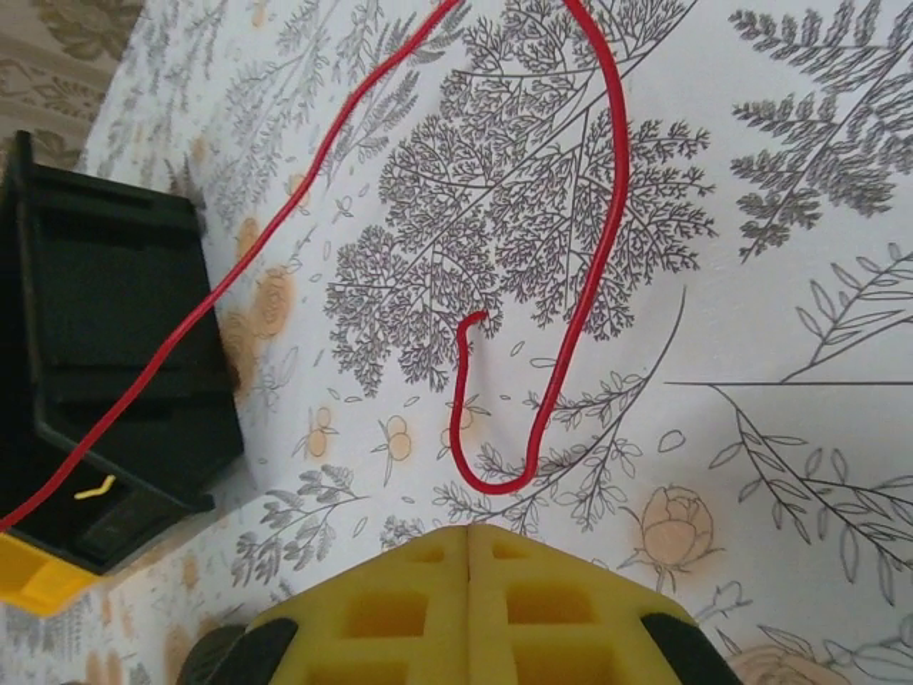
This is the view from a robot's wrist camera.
> Check whether the black plastic bin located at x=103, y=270 sits less than 51 cm away from the jaw tips.
Yes
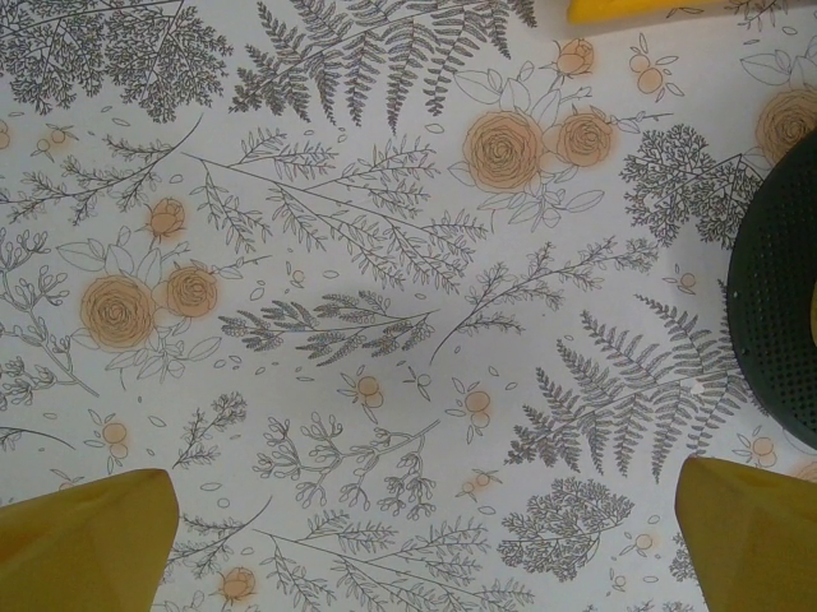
> Check whether the dark grey round spool sits less than 14 cm away from the jaw tips.
No
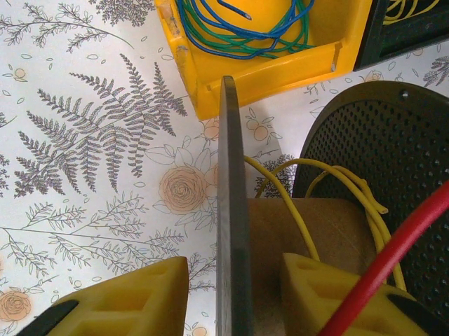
> Check whether the yellow plastic bin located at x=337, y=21 sits less than 30 cm away from the jaw tips.
Yes
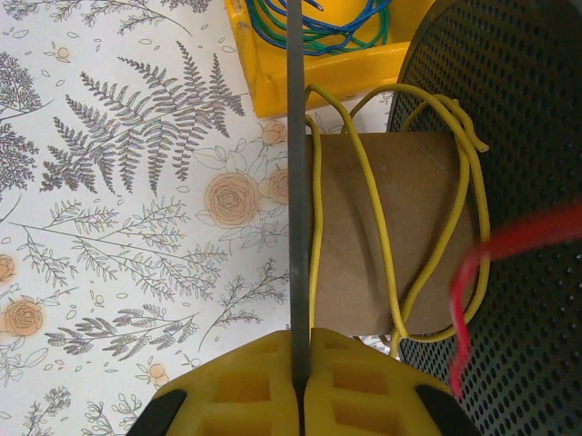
> Check whether the cardboard core sits less than 4 cm away from the jaw tips.
No
